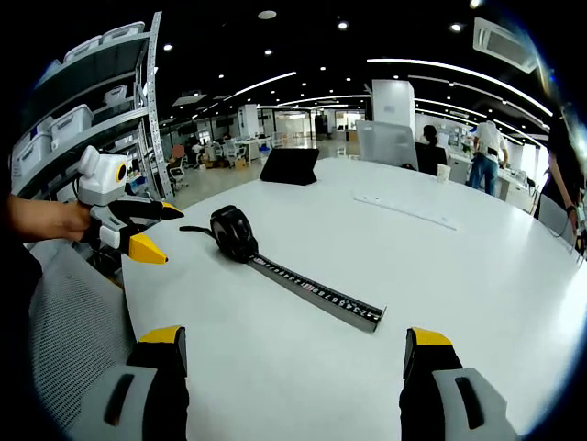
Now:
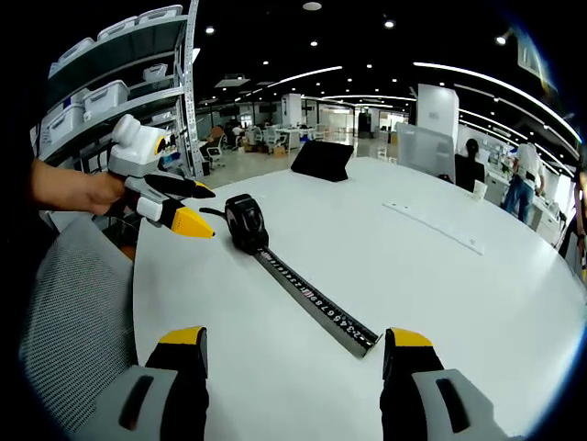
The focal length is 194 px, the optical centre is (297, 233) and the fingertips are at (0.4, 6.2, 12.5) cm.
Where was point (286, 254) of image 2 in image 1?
[278, 256]
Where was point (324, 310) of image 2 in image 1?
[328, 299]
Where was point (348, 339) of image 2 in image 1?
[355, 318]
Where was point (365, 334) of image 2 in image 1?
[371, 311]
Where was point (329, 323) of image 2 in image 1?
[335, 309]
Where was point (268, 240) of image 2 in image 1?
[257, 246]
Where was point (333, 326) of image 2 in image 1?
[339, 310]
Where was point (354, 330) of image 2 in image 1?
[360, 309]
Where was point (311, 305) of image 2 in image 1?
[314, 297]
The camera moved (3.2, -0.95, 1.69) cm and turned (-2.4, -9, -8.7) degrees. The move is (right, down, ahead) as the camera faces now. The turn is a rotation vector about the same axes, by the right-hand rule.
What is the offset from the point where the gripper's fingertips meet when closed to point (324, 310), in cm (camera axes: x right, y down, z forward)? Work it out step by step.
In image 1: (328, 299)
Lens distortion: small
With the camera's turn undone = (328, 299) rotated by (2.4, 9, 8.7) degrees = (349, 298)
Shift in x = 349 - 324 = 25 px
Pixels from centre = 349 - 297 = 52 px
Depth = (focal length · move right - pixels from centre · move ahead) / shift = (194 · 3.2 - 52 · 1.69) / 25 = (620.8 - 87.88) / 25 = 532.92 / 25 = 21.3 cm
Right of the camera ≈ 3.2 cm
Down from the camera ≈ 9.0 cm
Offset = (right, down, depth) - fingertips = (3.2, 9.0, 21.3) - (0.4, 6.2, 12.5) = (2.8, 2.8, 8.8) cm
Would closing now pinch that exact spot? no
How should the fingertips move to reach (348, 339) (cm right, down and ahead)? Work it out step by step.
In image 1: (355, 318)
Lens distortion: significant, but it mostly cancels in the depth
With the camera's turn undone = (355, 318) rotated by (2.4, 9, 8.7) degrees = (375, 323)
Shift in x = 375 - 348 = 27 px
Pixels from centre = 375 - 297 = 78 px
Depth = (focal length · move right - pixels from centre · move ahead) / shift = (194 · 3.2 - 78 · 1.69) / 27 = (620.8 - 131.82) / 27 = 488.98 / 27 = 18.1 cm
Right of the camera ≈ 5.5 cm
Down from the camera ≈ 11.3 cm
Offset = (right, down, depth) - fingertips = (5.5, 11.3, 18.1) - (0.4, 6.2, 12.5) = (5.1, 5.1, 5.6) cm
Would closing now pinch that exact spot? no
